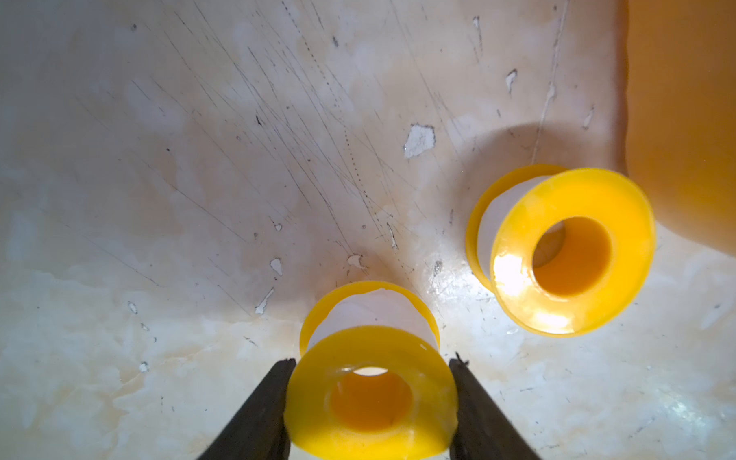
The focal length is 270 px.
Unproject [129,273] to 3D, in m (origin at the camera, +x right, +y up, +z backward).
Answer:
(-0.109, -0.019, -0.123)

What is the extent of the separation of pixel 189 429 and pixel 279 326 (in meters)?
0.08

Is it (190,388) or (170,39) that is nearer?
(170,39)

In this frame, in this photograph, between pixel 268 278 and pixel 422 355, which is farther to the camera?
pixel 268 278

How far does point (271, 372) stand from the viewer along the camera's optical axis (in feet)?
0.29

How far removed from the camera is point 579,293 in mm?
97

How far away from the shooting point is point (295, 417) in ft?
0.26

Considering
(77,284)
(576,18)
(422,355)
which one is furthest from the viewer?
(77,284)

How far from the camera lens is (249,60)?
0.10 meters

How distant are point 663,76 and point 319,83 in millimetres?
111

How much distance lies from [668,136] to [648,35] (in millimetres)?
30

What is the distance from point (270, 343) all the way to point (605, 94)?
0.560 ft

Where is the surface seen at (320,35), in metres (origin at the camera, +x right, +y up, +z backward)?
(-0.018, 0.067, -0.098)

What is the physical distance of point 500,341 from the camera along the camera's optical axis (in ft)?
0.42

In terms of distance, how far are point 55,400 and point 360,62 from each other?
0.721ft

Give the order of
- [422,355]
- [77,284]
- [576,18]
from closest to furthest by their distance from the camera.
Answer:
[422,355] < [576,18] < [77,284]

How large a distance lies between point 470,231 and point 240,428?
9.9 centimetres

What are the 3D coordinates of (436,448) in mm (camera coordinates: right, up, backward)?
(20, -61, -83)

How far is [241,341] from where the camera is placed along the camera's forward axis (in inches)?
5.17

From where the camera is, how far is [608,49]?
99 millimetres

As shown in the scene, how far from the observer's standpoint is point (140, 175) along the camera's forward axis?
112 mm

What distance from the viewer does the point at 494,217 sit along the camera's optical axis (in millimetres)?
98
